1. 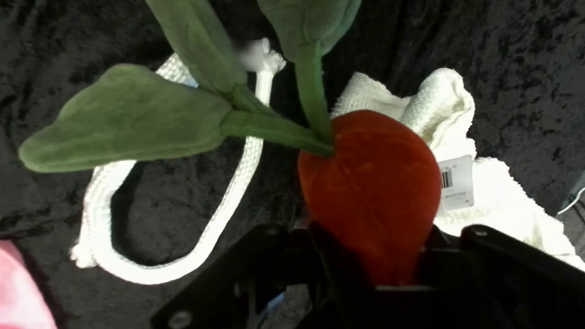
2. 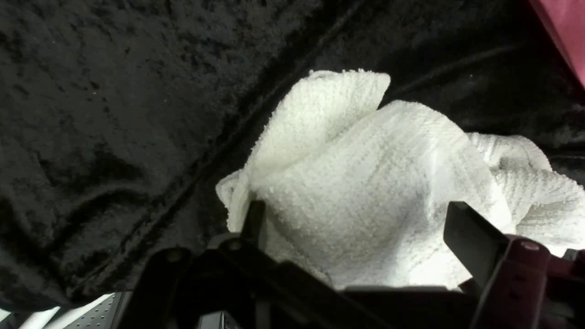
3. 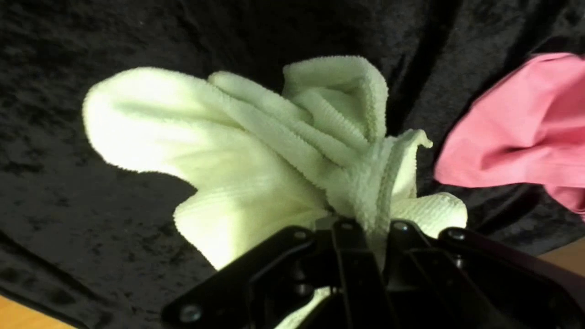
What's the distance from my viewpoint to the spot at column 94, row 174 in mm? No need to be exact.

236

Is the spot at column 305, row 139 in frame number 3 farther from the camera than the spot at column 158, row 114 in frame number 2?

no

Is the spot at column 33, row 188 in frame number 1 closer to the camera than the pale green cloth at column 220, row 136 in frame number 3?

no

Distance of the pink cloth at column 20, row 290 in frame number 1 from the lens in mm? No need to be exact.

248

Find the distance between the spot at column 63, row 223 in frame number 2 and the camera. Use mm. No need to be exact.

206

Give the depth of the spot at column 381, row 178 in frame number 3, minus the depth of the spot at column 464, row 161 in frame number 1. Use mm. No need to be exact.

-129

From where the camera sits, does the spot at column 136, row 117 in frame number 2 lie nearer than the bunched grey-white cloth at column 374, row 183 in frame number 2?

no

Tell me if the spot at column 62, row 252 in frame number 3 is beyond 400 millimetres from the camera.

no

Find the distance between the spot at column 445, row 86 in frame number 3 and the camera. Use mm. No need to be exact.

239

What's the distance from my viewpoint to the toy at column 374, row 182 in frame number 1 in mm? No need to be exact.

121

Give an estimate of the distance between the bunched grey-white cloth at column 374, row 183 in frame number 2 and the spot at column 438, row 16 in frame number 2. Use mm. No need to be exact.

106

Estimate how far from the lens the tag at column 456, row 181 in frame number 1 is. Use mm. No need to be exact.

264

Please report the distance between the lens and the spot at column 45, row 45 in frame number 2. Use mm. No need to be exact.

172

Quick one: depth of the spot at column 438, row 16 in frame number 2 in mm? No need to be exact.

188

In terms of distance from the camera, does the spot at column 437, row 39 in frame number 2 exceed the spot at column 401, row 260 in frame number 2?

yes

